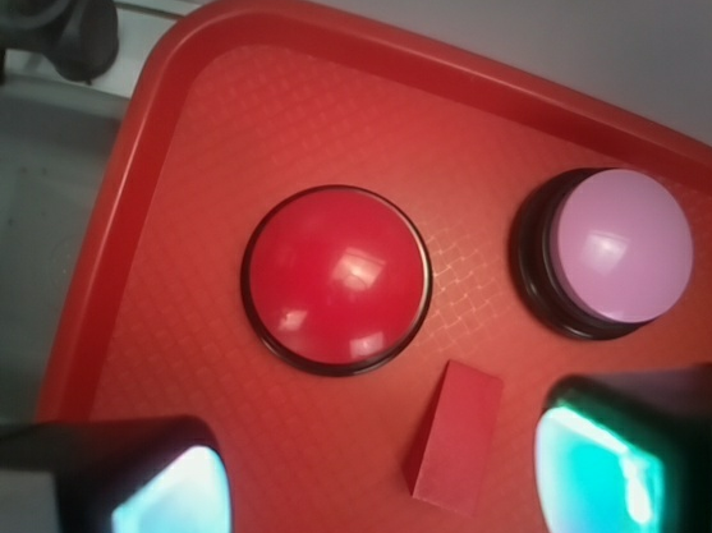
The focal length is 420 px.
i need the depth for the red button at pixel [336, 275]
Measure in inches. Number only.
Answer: 6.5
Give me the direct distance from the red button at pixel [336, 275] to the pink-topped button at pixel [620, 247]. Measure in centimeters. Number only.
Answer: 12.6
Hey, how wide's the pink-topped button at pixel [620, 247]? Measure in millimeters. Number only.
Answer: 82
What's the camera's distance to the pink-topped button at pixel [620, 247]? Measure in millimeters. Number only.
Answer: 185
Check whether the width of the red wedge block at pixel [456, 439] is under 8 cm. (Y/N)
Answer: Y
